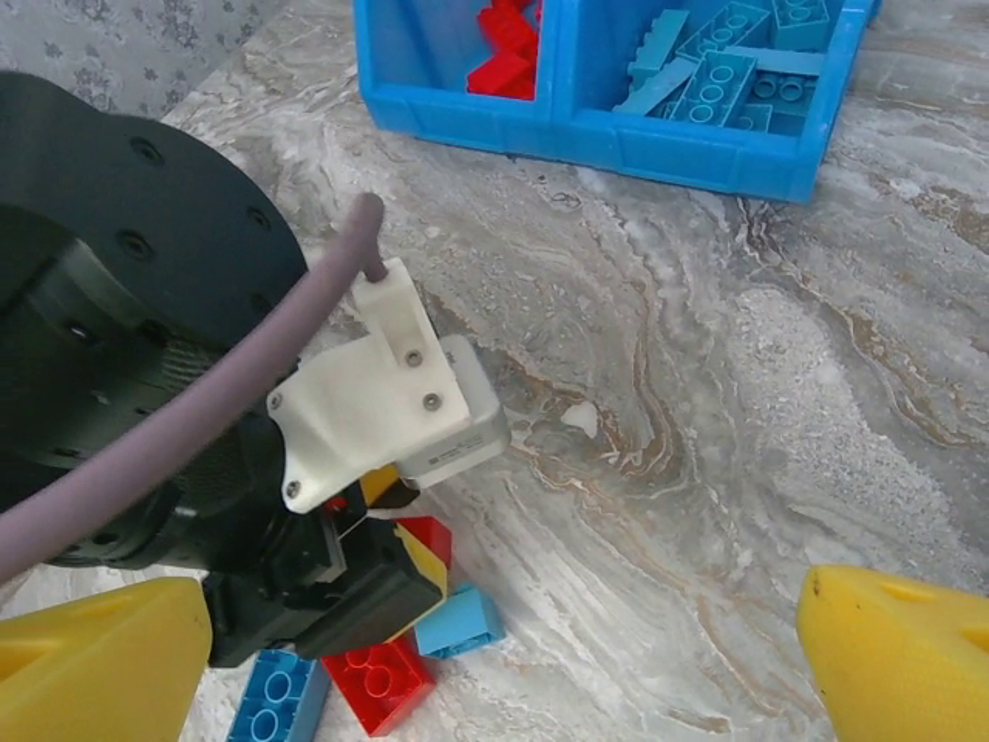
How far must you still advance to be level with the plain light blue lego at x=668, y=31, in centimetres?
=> 40.2 cm.
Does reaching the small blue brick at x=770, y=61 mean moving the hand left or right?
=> Right.
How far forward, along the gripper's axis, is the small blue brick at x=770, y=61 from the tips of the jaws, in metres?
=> 0.351 m.
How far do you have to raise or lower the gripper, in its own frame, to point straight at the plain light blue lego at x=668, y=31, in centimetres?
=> Up by 10.8 cm.
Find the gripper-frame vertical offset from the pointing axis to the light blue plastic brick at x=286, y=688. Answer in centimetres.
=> Down by 18.5 cm.
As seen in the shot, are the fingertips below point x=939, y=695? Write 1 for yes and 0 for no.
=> 0.
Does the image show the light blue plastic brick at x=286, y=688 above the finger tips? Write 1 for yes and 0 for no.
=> 0.
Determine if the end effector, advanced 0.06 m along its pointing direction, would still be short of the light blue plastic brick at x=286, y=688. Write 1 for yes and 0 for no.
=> 1
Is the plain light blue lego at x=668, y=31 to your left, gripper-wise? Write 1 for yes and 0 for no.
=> 0
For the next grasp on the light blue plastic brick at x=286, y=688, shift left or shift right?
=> Left.
